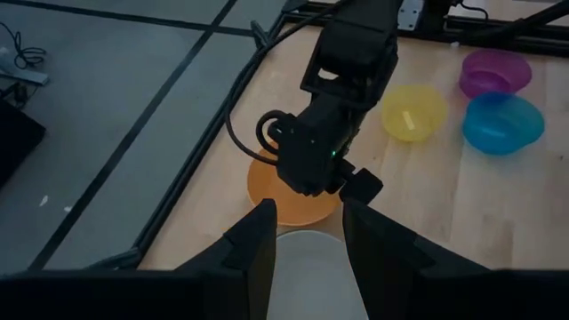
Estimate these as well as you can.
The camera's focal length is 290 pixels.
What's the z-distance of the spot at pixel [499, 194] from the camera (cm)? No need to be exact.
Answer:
48 cm
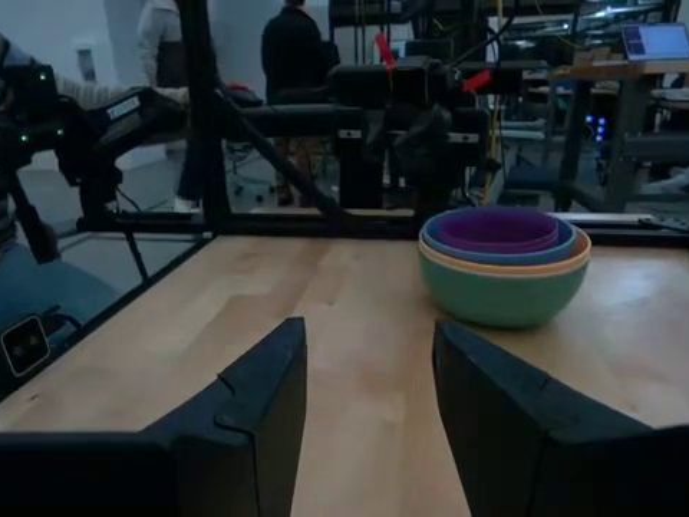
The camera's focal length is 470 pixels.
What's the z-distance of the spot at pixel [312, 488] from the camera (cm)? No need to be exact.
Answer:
29 cm
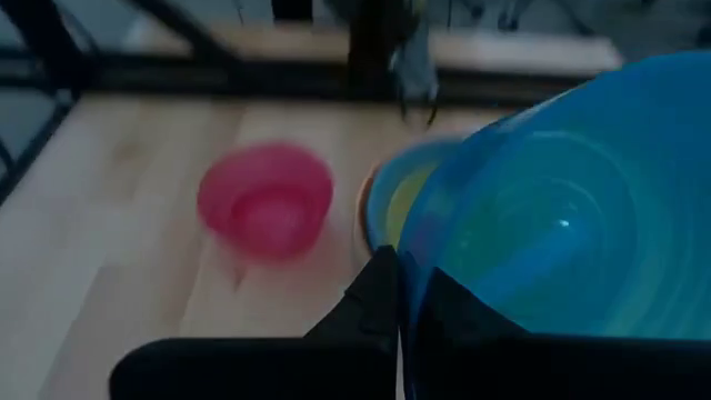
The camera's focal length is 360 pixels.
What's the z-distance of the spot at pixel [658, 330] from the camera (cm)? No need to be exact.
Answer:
14 cm
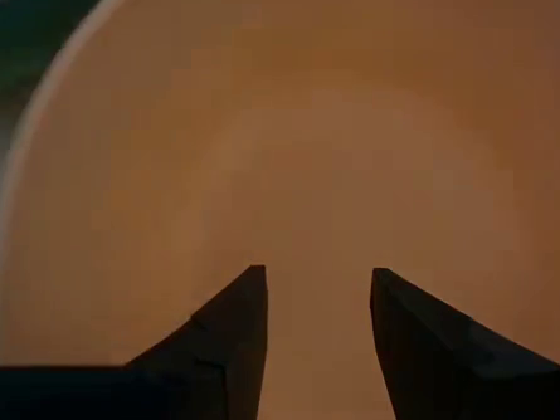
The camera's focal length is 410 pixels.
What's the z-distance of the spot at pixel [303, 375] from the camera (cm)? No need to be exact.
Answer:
15 cm
